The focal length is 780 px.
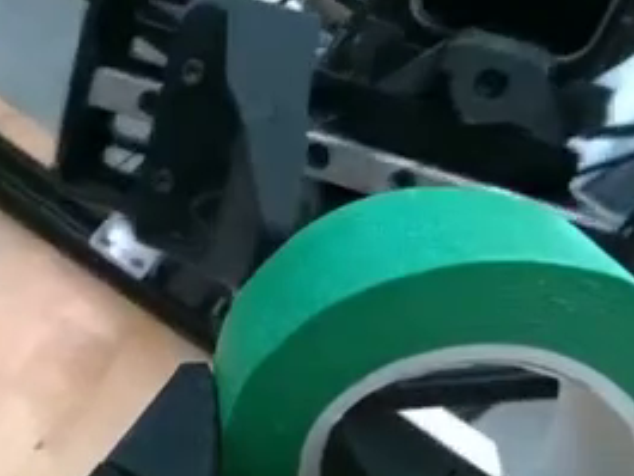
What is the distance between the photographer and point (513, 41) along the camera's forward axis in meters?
0.191

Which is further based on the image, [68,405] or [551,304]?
[68,405]

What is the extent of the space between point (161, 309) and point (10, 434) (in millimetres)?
196

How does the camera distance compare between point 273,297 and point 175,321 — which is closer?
point 273,297

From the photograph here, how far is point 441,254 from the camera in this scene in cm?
9.0

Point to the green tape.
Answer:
(486,417)

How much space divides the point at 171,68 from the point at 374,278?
0.094 m

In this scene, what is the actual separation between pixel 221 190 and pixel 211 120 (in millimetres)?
15

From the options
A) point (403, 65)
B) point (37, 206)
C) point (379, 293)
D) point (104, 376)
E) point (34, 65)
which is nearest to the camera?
point (379, 293)

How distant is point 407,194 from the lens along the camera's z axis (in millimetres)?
104

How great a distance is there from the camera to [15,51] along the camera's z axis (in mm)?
2826

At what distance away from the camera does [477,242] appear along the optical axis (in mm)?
91

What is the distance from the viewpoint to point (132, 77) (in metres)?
0.179

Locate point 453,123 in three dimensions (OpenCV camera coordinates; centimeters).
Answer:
(3.0, -2.6, 18.6)

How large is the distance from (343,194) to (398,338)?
9.4 centimetres

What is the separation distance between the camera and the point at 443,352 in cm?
9.1

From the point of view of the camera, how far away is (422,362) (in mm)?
91

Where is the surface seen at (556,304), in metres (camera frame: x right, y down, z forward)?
(0.026, 0.007, 0.091)
